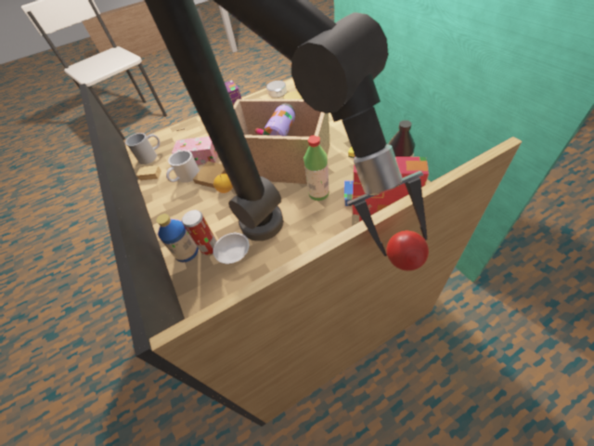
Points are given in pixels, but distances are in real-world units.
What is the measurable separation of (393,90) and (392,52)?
139mm

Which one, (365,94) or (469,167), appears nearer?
(365,94)

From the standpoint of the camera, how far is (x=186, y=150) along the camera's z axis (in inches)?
41.63

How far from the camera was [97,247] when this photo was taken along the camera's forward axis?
1.745 metres

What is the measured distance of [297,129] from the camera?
41.34 inches

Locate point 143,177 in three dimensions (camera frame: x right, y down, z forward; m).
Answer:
(-0.531, -0.159, 1.070)

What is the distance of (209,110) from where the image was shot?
1.952 ft

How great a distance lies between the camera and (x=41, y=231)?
74.02 inches

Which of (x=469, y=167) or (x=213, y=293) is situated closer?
(x=469, y=167)

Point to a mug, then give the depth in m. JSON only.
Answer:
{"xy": [143, 149], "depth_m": 1.096}

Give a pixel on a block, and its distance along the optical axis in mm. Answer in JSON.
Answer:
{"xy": [148, 173], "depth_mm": 1062}

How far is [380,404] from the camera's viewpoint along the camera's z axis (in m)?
1.112

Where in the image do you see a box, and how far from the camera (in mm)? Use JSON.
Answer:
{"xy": [198, 149], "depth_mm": 1052}

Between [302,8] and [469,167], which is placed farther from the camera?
[469,167]

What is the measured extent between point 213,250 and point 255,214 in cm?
17.0

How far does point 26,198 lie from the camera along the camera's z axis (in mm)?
2102

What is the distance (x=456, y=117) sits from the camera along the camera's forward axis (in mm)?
1035

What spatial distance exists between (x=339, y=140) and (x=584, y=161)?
1573 millimetres

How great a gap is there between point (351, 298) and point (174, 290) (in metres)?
0.439

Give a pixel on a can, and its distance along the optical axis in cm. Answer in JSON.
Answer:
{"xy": [200, 231], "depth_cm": 76.6}

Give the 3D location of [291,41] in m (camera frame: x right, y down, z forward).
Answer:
(-0.007, -0.241, 0.411)
